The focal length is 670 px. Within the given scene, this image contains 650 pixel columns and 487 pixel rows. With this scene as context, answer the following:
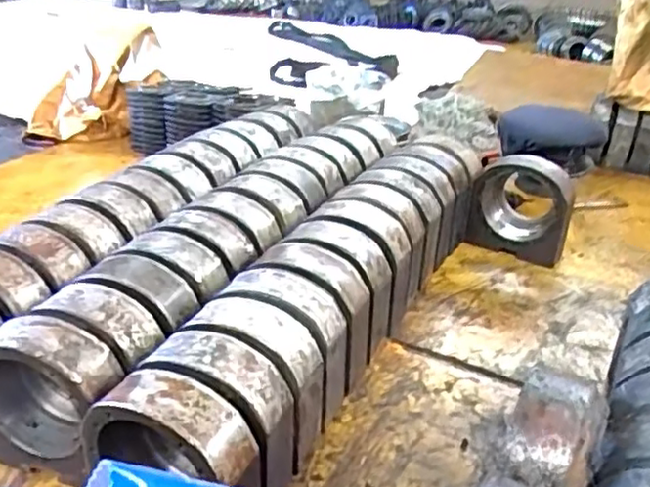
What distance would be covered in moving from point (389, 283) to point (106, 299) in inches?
19.46

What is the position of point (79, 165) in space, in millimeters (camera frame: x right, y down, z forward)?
(-761, -241, 2067)

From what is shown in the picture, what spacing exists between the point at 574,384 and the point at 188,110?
60.78 inches

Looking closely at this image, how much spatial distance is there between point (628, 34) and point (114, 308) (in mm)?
1805

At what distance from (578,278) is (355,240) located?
62.7cm

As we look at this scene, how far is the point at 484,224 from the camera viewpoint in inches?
67.37

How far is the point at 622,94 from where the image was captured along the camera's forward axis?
2.110 metres

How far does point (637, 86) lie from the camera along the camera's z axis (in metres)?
2.086

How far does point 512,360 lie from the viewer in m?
1.310

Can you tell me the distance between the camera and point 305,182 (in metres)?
1.522

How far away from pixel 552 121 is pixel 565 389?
109.0 centimetres

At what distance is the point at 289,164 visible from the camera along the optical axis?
1.499 metres

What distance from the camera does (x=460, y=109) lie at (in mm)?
2424

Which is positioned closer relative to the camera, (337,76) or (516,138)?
(516,138)

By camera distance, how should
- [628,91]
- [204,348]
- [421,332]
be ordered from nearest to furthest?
1. [204,348]
2. [421,332]
3. [628,91]

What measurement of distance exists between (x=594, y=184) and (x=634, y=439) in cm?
134.0

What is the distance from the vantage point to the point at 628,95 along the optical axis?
6.916 feet

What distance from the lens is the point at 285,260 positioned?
116.1cm

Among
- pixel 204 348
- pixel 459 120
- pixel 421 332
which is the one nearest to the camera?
pixel 204 348

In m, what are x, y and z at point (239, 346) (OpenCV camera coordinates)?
(-0.120, 0.146, 0.946)

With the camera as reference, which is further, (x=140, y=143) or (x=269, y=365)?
(x=140, y=143)

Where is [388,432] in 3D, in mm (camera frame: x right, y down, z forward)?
(107, 319, 1132)

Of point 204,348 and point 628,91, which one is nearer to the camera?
point 204,348
